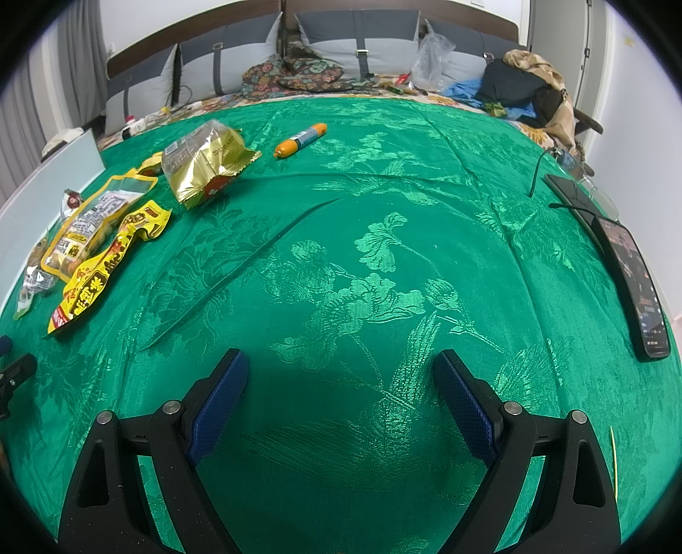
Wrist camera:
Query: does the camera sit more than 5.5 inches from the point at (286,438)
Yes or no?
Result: No.
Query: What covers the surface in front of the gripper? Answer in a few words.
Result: Shiny green floral fabric
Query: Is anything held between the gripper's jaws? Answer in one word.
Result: No
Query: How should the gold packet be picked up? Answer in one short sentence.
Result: Grip it gently so that the packaging and its contents aren't crushed.
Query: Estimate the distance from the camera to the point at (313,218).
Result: 7.3 inches.
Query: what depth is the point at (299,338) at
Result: 5.0 inches.
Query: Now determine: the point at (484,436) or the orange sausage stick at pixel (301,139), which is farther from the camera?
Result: The orange sausage stick at pixel (301,139).
